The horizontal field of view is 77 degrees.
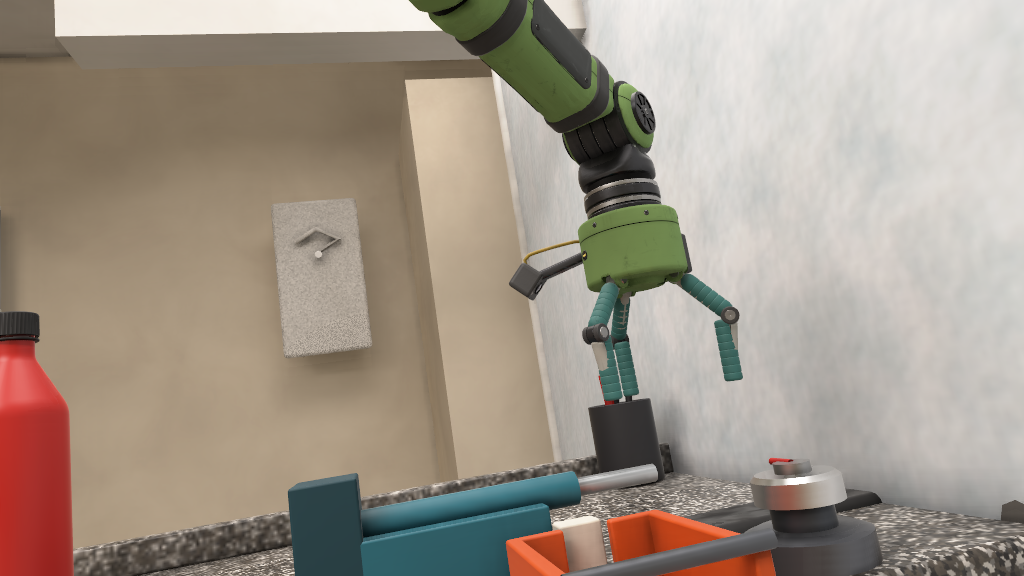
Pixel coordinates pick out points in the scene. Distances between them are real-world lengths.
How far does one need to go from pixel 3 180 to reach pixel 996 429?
120.57 inches

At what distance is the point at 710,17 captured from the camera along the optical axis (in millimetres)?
844

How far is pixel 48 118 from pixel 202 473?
59.91 inches

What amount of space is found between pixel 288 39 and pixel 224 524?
0.82m

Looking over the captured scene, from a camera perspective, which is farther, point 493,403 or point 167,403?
point 167,403

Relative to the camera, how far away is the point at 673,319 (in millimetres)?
1036

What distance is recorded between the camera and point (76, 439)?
2304 millimetres

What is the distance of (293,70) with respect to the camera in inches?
108.90

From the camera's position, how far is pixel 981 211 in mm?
511

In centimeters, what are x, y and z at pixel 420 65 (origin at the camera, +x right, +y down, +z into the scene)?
(-41.4, -100.7, 289.5)

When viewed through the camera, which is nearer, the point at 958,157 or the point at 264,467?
the point at 958,157

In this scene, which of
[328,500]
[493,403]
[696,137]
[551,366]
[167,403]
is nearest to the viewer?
[328,500]

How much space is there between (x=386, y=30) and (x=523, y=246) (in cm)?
82.3

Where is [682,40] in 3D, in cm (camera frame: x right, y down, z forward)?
(24.5, -35.5, 91.8)

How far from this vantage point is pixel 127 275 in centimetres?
245.5

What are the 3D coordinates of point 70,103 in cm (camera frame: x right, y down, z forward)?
(-175.8, -73.5, 254.6)

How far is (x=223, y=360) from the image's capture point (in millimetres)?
2462

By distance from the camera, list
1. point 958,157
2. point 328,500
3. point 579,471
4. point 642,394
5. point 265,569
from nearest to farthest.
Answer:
point 328,500
point 958,157
point 265,569
point 579,471
point 642,394

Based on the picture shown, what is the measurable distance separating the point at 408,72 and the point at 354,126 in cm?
36.2

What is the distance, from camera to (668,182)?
100.3 cm

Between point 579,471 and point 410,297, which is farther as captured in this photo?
point 410,297

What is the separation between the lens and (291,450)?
244.4 centimetres

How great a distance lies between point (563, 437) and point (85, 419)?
1.80 metres
